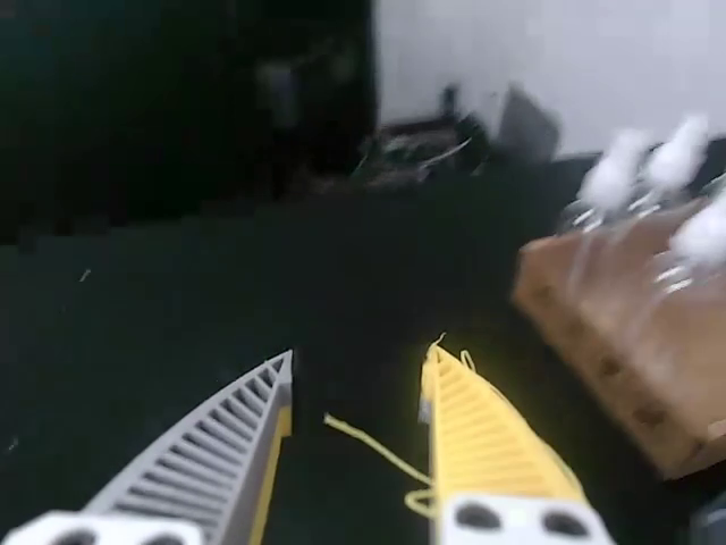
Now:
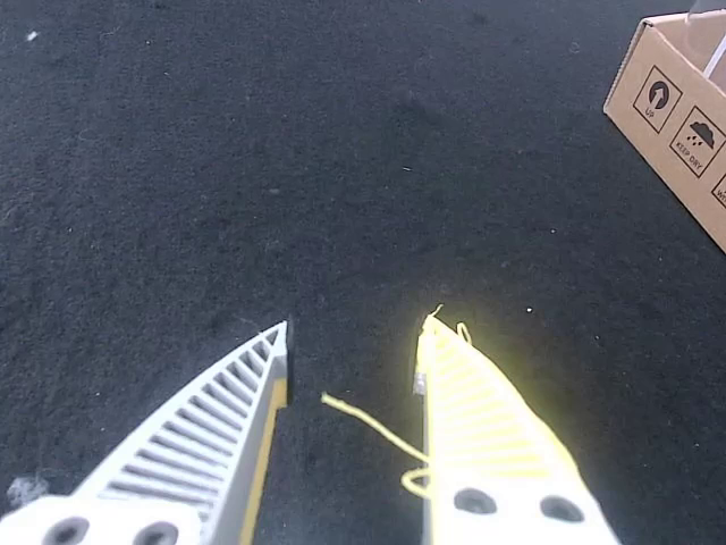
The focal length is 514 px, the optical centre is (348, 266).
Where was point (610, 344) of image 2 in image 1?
hidden
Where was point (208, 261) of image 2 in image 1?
hidden
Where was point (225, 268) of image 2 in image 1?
hidden
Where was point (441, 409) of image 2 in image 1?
on the gripper
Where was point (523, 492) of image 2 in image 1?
on the gripper
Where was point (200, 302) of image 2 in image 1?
hidden
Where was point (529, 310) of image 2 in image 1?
hidden
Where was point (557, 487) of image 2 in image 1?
on the gripper
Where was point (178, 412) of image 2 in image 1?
on the gripper
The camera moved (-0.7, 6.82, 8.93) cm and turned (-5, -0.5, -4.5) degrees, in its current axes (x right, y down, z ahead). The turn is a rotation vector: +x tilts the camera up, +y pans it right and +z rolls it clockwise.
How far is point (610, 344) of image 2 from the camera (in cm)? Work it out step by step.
Same point in image 1: hidden, so can't triangulate
Depth ≈ 20.2 cm
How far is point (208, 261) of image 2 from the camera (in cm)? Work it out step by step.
Same point in image 1: hidden, so can't triangulate
Depth ≈ 23.3 cm
